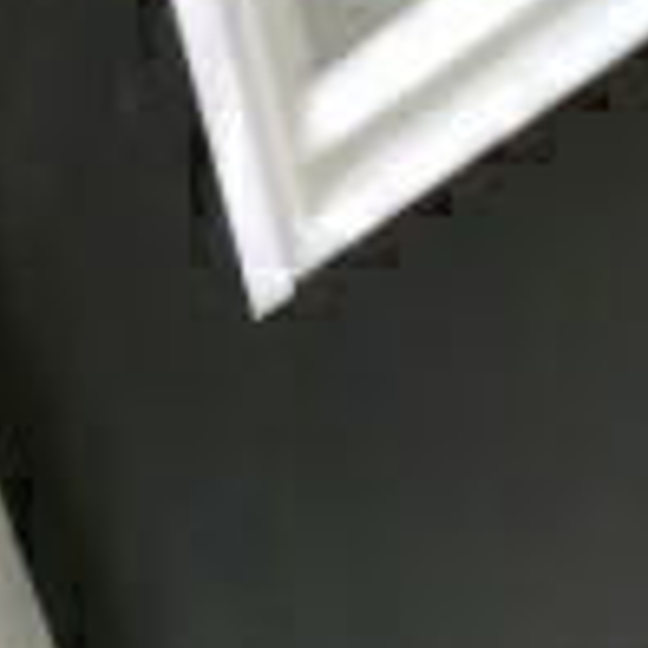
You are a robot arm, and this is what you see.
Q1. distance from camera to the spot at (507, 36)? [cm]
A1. 16.0

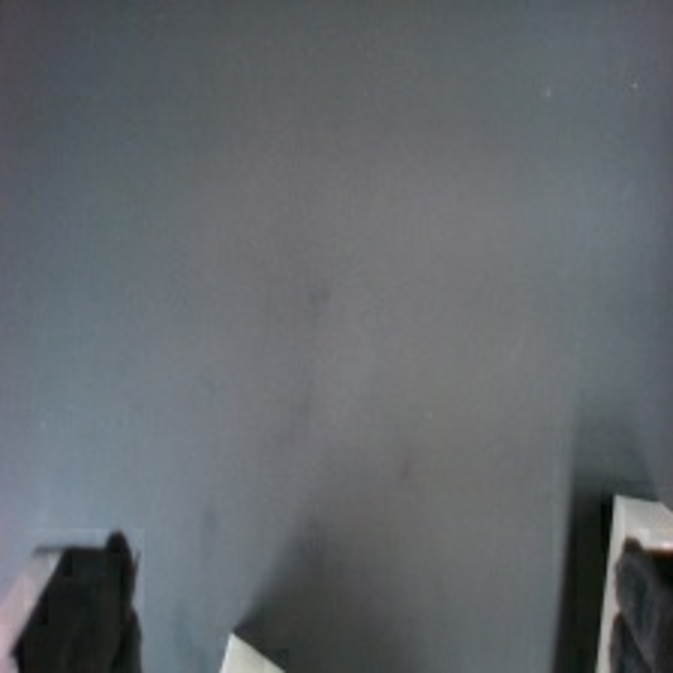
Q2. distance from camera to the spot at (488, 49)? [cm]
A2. 18.6

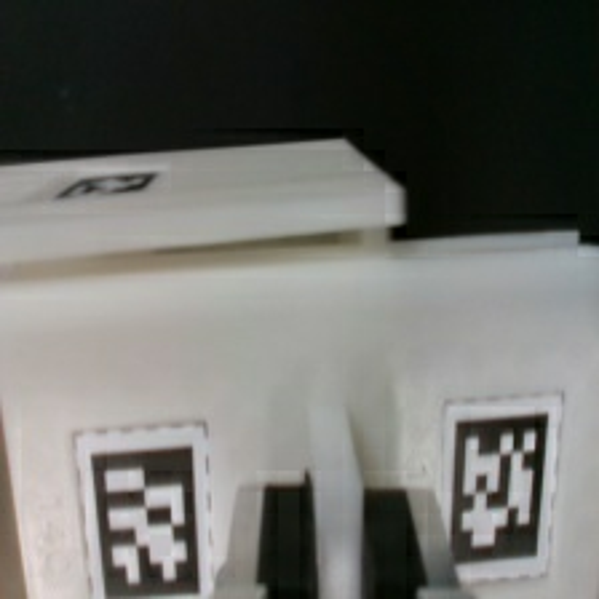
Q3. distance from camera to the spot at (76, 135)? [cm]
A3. 12.6

